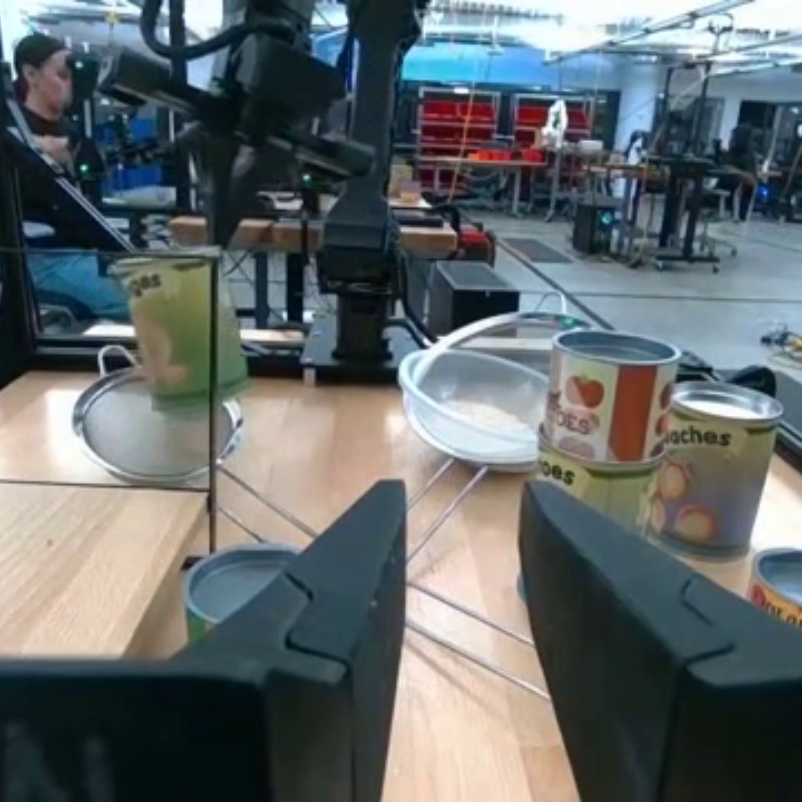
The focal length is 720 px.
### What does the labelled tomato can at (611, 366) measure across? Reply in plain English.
Looks like 0.059 metres.

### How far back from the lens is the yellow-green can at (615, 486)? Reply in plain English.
I'd estimate 0.365 metres.

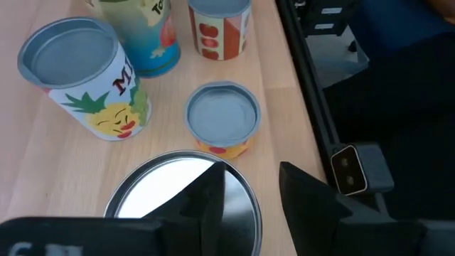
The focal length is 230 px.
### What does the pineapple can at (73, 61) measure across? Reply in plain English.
Looks like 0.061 metres.

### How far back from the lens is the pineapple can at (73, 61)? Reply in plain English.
I'd estimate 0.160 metres.

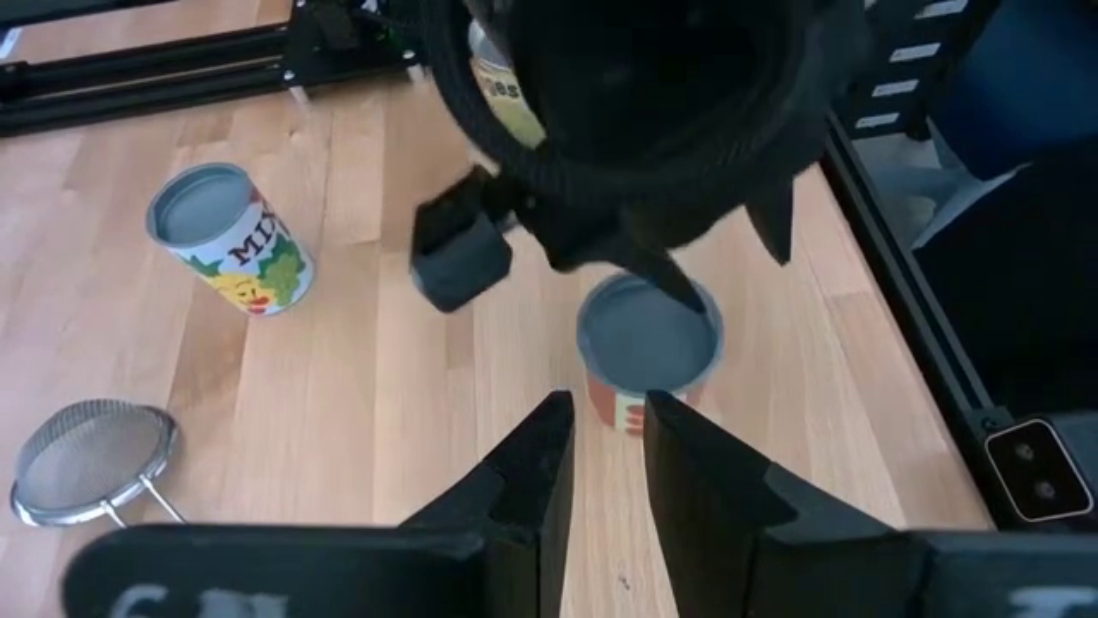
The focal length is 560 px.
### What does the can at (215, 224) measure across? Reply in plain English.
Looks like 0.060 metres.

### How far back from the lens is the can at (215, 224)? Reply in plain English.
I'd estimate 0.327 metres.

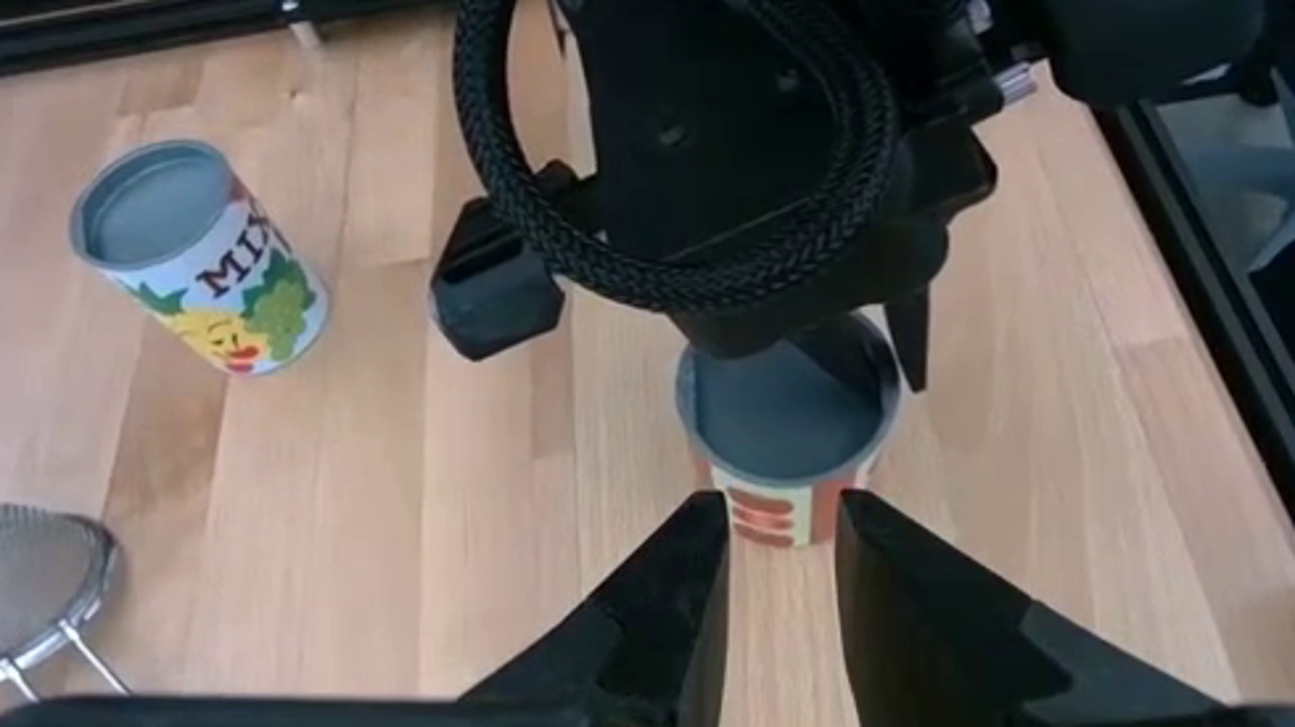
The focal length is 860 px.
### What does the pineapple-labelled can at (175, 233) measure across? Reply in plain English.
Looks like 0.060 metres.

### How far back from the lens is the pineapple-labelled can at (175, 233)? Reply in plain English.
I'd estimate 0.327 metres.

